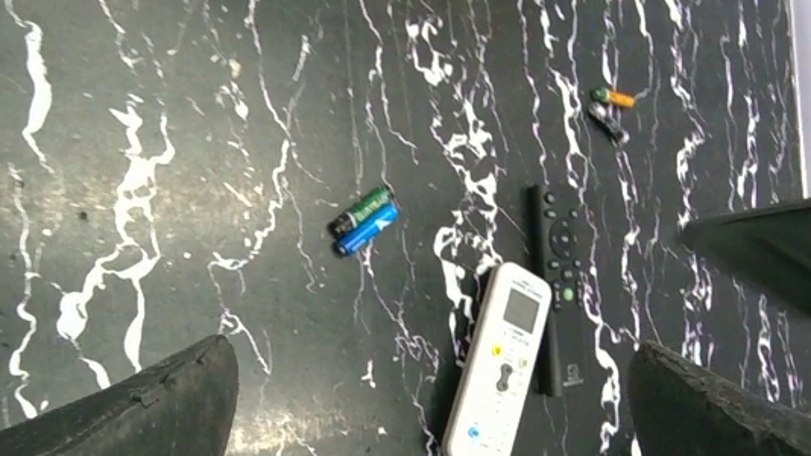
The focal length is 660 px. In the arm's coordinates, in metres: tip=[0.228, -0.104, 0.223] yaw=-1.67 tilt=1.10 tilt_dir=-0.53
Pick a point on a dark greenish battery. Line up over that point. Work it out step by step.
Dark greenish battery: pixel (383, 193)
Where the gripper would land: (154, 325)
Gap right in the picture ≈ 0.124 m
Gap up in the picture ≈ 0.076 m
Picture right, in the arm's axes = (cos(yaw), sin(yaw)) = (cos(-1.67), sin(-1.67)) = (-0.099, -0.995)
Picture up, in the arm's axes = (-sin(yaw), cos(yaw)) = (0.995, -0.099)
Move = gap right × picture right + gap up × picture up = 0.124 × (-0.099, -0.995) + 0.076 × (0.995, -0.099) = (0.063, -0.131) m
New position = tip + move = (0.228, -0.104) + (0.063, -0.131) = (0.291, -0.235) m
Length of the move = √(0.063² + (-0.131)²) = 0.145 m
Lined up to begin with (within 0.02 m)? 0.145 ≥ 0.02, so no
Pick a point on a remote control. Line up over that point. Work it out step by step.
Remote control: pixel (494, 374)
Where the gripper would land: (154, 325)
Gap right in the picture ≈ 0.199 m
Gap up in the picture ≈ -0.033 m
Picture right, in the arm's axes = (cos(yaw), sin(yaw)) = (cos(-1.67), sin(-1.67)) = (-0.099, -0.995)
Picture up, in the arm's axes = (-sin(yaw), cos(yaw)) = (0.995, -0.099)
Move = gap right × picture right + gap up × picture up = 0.199 × (-0.099, -0.995) + (-0.033) × (0.995, -0.099) = (-0.053, -0.195) m
New position = tip + move = (0.228, -0.104) + (-0.053, -0.195) = (0.175, -0.299) m
Length of the move = √((-0.053)² + (-0.195)²) = 0.202 m
Lined up to begin with (within 0.02 m)? 0.202 ≥ 0.02, so no
